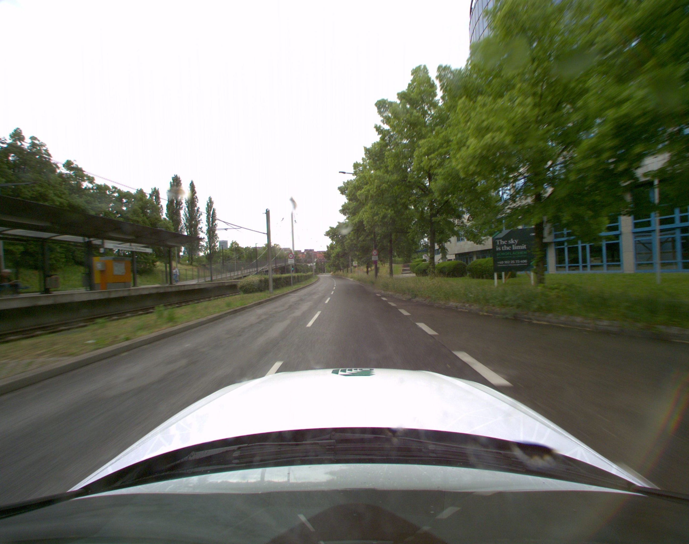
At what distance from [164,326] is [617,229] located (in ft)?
101

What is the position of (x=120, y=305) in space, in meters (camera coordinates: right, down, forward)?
(-11.42, 1.72, 12.85)

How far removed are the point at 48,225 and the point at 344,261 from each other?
184ft

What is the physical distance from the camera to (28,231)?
10.9 metres

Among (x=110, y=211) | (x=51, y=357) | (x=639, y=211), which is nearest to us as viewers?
(x=51, y=357)

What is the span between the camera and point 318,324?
26.2ft

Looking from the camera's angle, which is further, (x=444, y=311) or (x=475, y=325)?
(x=444, y=311)

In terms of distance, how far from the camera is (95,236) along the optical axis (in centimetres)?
1350

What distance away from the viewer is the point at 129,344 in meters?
5.32

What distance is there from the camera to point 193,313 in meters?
9.27

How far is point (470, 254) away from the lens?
38.4 metres

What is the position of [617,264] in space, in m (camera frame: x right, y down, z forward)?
(23.45, -0.51, 22.57)

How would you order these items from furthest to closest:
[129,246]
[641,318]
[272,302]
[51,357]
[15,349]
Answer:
[129,246] > [272,302] > [641,318] > [15,349] > [51,357]

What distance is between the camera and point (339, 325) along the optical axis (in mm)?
7605

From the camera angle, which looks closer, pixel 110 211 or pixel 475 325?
pixel 475 325

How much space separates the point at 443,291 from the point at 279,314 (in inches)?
297

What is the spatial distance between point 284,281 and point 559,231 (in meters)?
24.0

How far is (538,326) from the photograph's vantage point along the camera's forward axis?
23.9ft

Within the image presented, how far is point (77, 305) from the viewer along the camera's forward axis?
1085cm

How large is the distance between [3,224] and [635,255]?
1456 inches

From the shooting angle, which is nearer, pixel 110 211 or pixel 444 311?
pixel 444 311

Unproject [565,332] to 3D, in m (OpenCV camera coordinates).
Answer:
(5.38, 1.52, 6.42)

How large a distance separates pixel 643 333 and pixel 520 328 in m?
2.44
